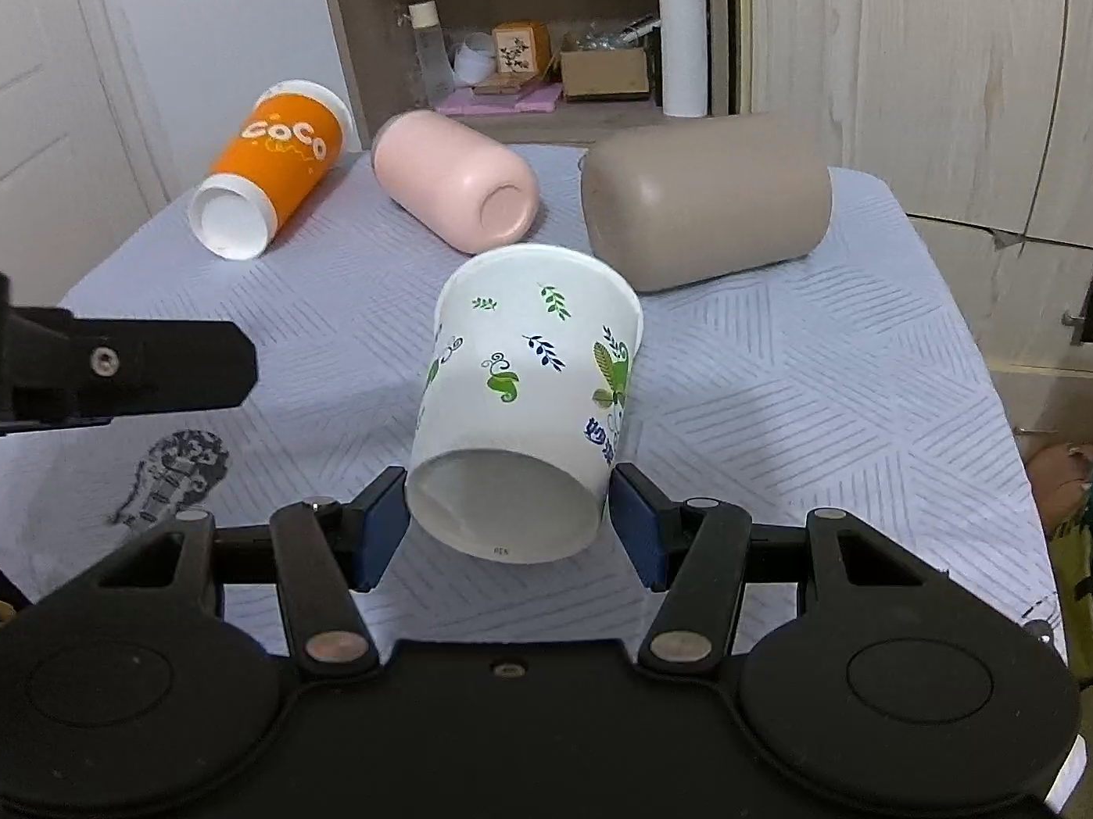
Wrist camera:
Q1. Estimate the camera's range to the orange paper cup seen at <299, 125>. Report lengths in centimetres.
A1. ~36.1 cm

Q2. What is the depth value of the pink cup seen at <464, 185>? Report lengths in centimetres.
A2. ~27.2 cm

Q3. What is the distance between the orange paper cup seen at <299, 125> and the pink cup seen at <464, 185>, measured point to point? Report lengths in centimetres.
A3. ~16.7 cm

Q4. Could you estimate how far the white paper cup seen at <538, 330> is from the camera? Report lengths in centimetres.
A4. ~14.7 cm

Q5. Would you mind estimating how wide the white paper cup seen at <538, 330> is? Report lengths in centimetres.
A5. ~4.9 cm

